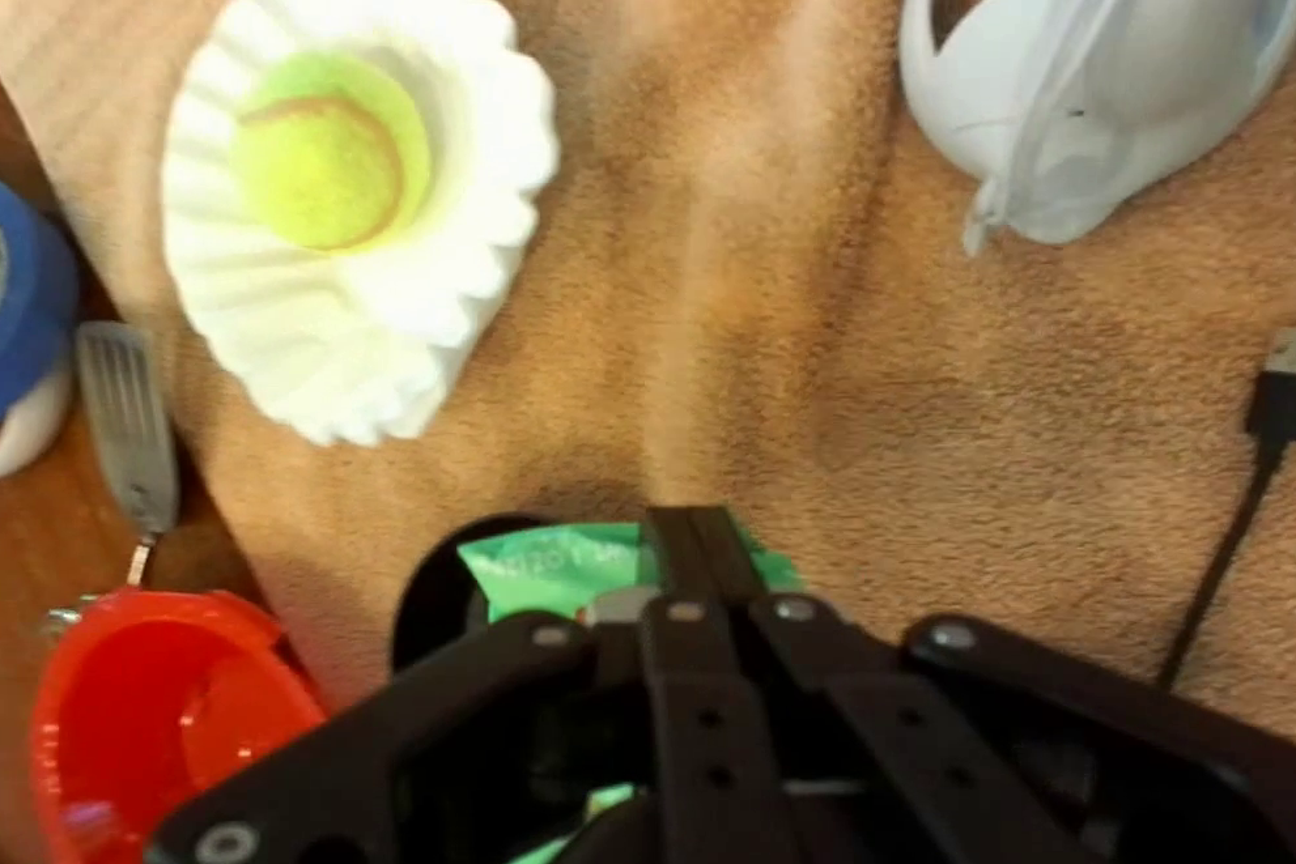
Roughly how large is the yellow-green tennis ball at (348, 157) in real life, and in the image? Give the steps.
Real span ≈ 6.3 cm
Endpoints: (238, 126), (430, 180)
Span in the image = √((430 - 238)² + (180 - 126)²) = 199 px
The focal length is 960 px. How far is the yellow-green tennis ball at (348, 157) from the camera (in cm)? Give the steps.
Depth = focal length · real span / span in the image = 960 · 6.3 / 199 = 30.4 cm
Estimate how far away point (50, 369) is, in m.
0.389
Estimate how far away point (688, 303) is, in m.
0.304
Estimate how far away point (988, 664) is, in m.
0.114
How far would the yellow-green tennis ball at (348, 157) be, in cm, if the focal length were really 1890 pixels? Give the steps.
Depth = focal length · real span / span in the image = 1890 · 6.3 / 199 = 59.8 cm
